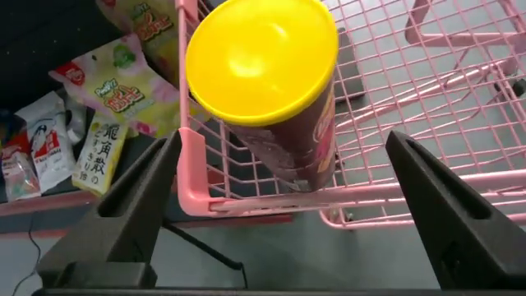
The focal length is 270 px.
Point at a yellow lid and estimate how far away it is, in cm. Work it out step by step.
Location: (261, 53)
Edge pixels: (186, 63), (335, 63)
Apparent size = 335 − 186 = 149 px
True size ≈ 6.5 cm
Distance from the camera = focal length × true size / apparent size = 270 × 6.5 / 149 = 11.8 cm
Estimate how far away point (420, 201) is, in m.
0.097
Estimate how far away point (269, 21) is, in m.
0.116
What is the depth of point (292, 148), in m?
0.147
